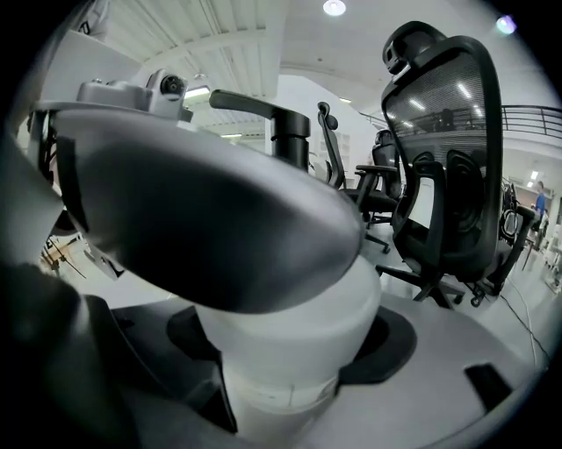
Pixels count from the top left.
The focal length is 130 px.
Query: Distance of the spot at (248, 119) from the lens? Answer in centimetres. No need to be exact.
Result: 371
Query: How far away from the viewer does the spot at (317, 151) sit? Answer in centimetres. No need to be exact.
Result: 303
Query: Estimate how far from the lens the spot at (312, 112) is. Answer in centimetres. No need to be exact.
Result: 268
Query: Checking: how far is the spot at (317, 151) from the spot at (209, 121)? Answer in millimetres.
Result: 3741
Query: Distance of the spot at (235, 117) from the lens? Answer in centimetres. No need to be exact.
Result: 352
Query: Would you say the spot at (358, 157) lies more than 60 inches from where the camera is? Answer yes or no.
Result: Yes.
